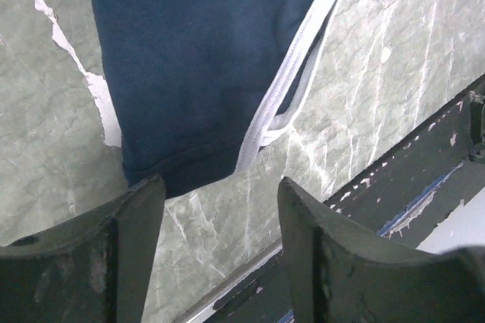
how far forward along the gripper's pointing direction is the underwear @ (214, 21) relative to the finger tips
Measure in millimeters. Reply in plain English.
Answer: Along the tool axis, the underwear @ (214, 21) sits beyond the tool tip by 47 millimeters.
